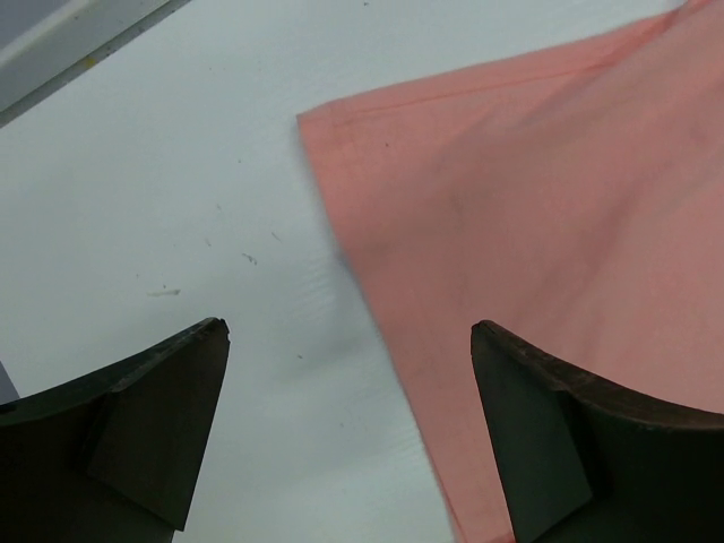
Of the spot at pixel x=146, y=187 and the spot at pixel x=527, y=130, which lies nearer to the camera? The spot at pixel x=527, y=130.
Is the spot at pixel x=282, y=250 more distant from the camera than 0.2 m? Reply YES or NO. YES.
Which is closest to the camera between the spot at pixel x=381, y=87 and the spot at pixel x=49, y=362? The spot at pixel x=381, y=87.
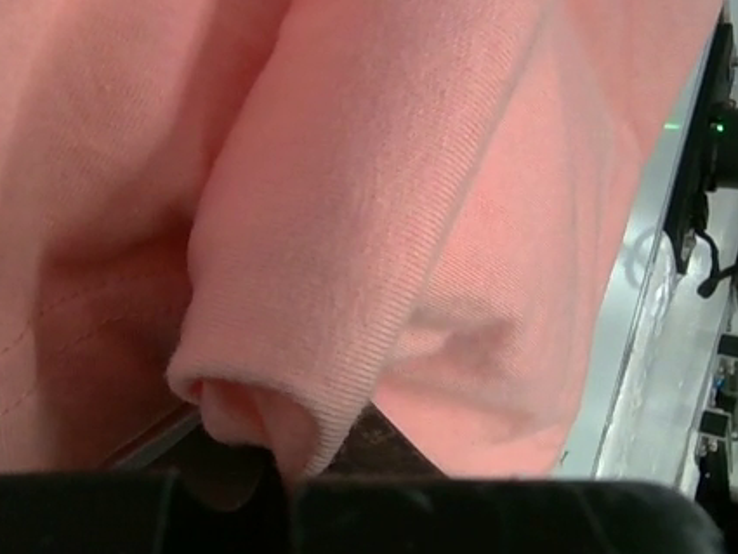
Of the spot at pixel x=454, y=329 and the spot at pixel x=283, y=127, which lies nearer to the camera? The spot at pixel x=283, y=127.
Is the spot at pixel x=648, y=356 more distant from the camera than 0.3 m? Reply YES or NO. YES.
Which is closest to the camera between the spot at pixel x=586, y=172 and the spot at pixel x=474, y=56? The spot at pixel x=474, y=56.
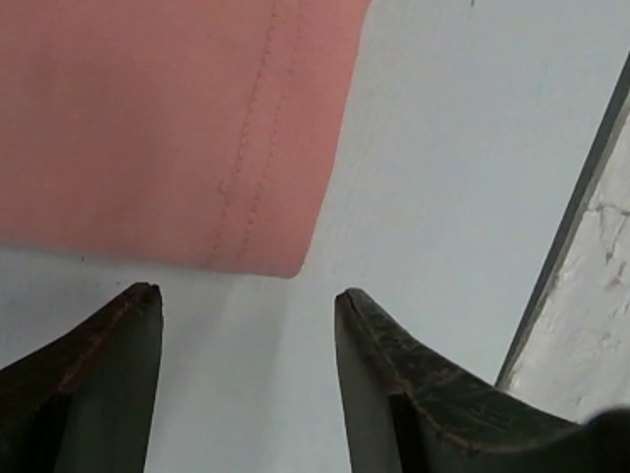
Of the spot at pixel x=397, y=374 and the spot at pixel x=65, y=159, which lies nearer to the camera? The spot at pixel x=397, y=374.
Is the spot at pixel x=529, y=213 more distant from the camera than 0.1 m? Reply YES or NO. YES.
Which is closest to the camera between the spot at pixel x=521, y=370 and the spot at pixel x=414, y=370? The spot at pixel x=414, y=370.
